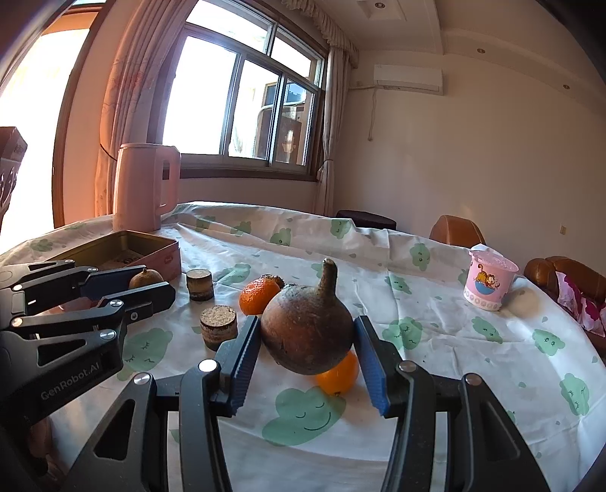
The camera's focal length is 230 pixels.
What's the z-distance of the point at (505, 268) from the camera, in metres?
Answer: Maybe 0.276 m.
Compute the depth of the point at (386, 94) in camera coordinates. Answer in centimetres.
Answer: It's roughly 203.5 cm from the lens.
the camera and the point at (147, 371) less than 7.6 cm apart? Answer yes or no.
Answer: No
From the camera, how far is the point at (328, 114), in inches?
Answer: It's 80.9 in away.
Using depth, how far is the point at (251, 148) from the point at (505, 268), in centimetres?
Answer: About 186.8 cm, straight-line.
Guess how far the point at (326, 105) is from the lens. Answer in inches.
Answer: Maybe 79.5 in.
